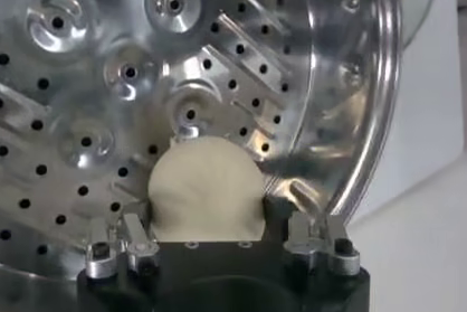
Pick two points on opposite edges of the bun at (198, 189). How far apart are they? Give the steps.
True size ≈ 7.2 cm
Edges: (148, 189), (263, 189)
Size in the image = 263 - 148 = 115 px
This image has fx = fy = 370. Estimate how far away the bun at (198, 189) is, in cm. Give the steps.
Distance from the camera = focal length × true size / size in the image = 370 × 7.2 / 115 = 23.2 cm
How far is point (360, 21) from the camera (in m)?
0.23
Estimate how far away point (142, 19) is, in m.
0.23
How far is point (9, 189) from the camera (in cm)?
22.0
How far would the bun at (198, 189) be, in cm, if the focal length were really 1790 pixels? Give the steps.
Distance from the camera = focal length × true size / size in the image = 1790 × 7.2 / 115 = 112.1 cm
